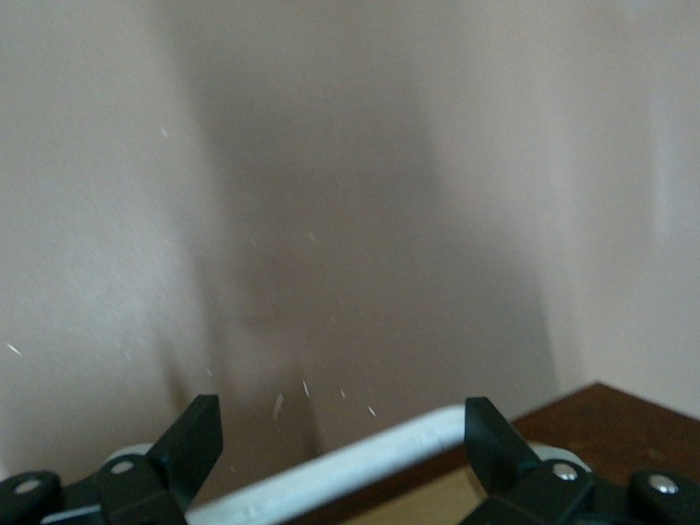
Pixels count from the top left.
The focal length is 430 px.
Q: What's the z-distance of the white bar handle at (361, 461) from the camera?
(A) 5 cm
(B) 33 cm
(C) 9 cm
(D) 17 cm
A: (D) 17 cm
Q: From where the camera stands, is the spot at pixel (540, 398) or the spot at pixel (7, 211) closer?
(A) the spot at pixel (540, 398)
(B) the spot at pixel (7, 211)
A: (B) the spot at pixel (7, 211)
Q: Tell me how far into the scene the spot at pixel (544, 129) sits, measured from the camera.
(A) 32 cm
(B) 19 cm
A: (A) 32 cm
